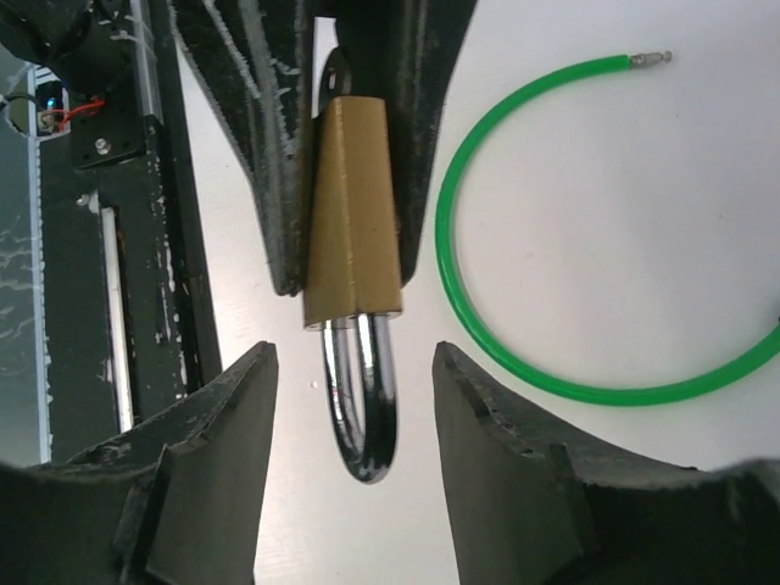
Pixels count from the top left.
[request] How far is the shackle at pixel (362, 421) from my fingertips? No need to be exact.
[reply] 0.06 metres.
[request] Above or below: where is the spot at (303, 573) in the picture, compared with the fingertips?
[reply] Below.
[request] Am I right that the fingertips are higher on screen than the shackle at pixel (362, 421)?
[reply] Yes.
